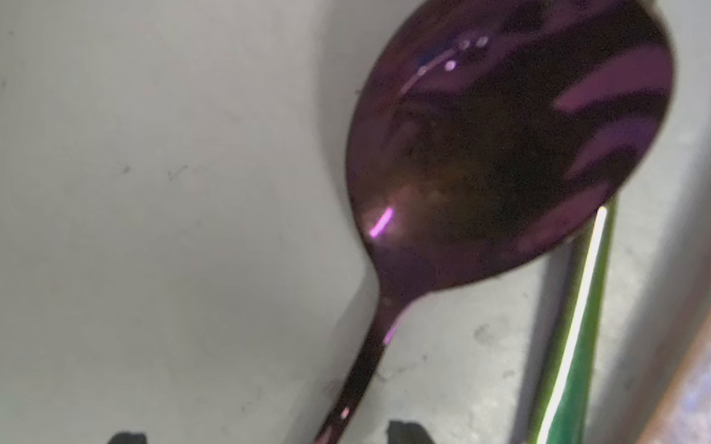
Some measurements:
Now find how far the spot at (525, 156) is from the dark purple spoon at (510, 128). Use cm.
0.4 cm

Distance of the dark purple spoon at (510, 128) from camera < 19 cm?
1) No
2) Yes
2)

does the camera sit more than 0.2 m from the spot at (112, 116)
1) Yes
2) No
2)

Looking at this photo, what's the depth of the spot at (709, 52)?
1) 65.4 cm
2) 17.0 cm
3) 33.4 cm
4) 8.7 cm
4)

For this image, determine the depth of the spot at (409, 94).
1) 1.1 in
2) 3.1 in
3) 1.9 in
2)

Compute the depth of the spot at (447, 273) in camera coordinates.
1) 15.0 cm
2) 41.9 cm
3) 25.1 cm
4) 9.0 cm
4)

